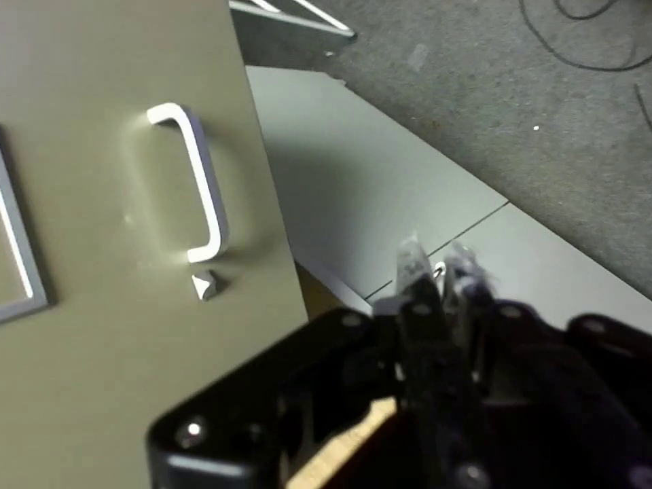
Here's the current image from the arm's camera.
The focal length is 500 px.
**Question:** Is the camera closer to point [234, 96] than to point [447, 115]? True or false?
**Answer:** True.

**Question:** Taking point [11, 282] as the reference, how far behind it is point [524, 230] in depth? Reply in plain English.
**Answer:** Point [524, 230] is farther by 92.9 cm.

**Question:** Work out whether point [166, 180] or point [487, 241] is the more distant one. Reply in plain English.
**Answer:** I think point [487, 241].

